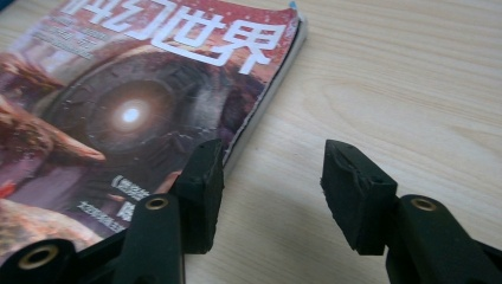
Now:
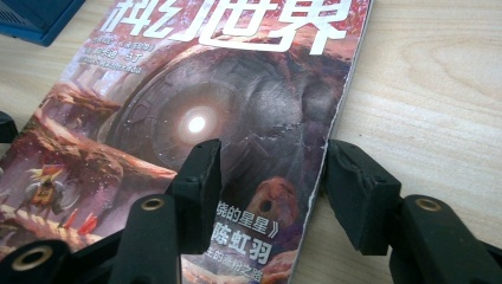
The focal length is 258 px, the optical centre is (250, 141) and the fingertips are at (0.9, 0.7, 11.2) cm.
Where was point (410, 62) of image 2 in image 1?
[306, 93]
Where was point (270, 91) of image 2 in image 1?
[199, 98]
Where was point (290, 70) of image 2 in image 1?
[220, 83]
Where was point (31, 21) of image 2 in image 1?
out of view
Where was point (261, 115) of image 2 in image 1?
[186, 116]
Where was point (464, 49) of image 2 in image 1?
[345, 89]
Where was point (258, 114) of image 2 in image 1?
[184, 115]
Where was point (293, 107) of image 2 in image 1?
[213, 114]
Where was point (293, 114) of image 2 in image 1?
[212, 120]
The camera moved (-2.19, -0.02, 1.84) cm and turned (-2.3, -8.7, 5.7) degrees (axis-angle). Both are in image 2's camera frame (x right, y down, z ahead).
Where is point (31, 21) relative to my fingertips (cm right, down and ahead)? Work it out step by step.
Match in image 1: out of view, so can't triangulate
Depth ≈ 19.7 cm
Right of the camera ≈ -16.9 cm
Down from the camera ≈ -9.2 cm
Offset = (right, down, depth) − fingertips = (-16.9, -9.2, 19.7) − (0.9, 0.7, 11.2) = (-17.8, -9.9, 8.5) cm
Is that point where the fingertips would close? no
